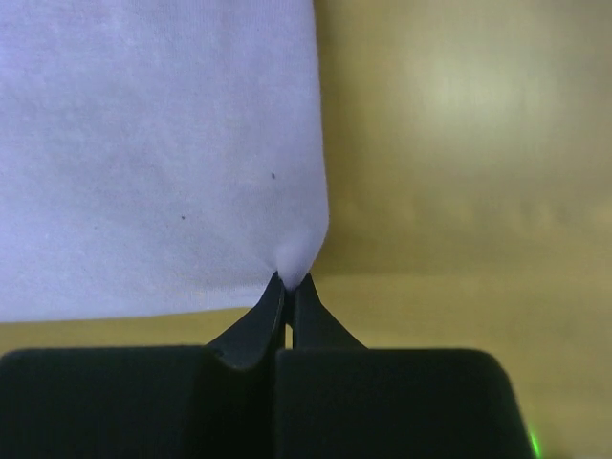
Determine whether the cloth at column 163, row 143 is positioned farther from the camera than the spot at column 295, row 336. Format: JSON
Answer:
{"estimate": true}
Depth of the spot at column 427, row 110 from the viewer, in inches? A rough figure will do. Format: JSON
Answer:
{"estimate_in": 4}
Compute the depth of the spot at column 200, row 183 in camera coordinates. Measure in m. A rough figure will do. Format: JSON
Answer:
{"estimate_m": 0.13}
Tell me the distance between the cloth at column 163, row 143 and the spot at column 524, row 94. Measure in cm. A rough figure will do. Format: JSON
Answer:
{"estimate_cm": 11}
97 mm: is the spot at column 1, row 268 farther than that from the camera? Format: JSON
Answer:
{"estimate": true}
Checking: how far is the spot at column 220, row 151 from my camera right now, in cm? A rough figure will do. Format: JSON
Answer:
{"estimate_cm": 12}
